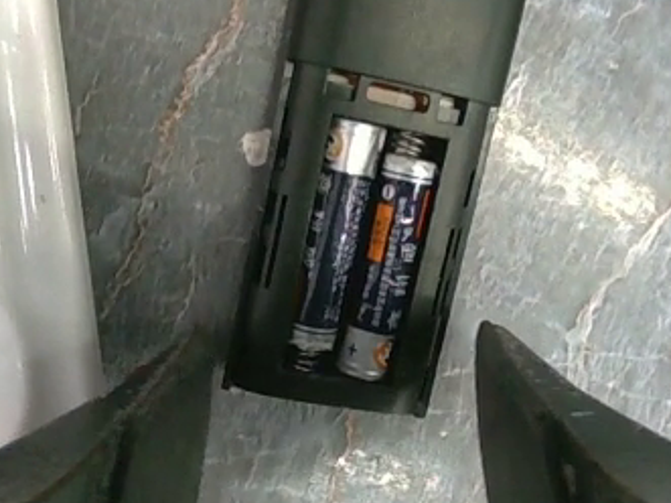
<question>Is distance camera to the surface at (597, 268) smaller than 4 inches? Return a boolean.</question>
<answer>False</answer>
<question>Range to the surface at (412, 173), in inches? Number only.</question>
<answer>5.6</answer>
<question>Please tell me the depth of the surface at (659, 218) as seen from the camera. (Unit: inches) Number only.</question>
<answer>6.4</answer>
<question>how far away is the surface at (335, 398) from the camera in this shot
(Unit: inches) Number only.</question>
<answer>5.7</answer>
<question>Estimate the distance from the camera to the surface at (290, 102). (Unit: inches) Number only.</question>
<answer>5.4</answer>
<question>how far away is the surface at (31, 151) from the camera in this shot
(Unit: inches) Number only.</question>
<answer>5.0</answer>
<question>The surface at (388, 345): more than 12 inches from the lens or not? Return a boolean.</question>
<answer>False</answer>
